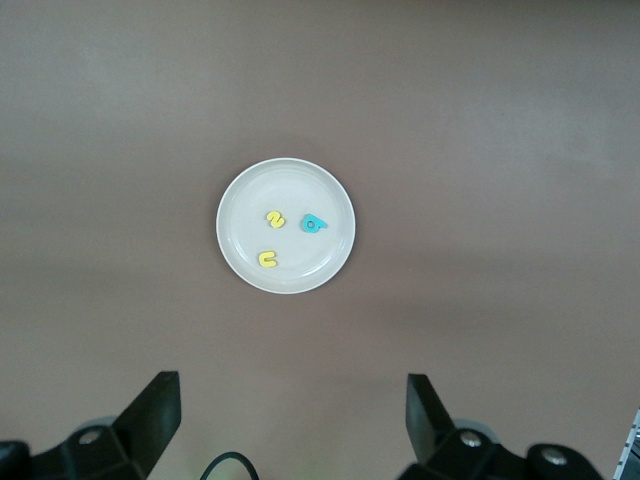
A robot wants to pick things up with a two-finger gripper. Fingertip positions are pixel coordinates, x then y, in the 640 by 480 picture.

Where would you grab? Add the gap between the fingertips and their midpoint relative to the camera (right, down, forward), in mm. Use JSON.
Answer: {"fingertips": [[297, 223], [356, 212]], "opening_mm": 90, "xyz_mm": [7, -34, 576]}

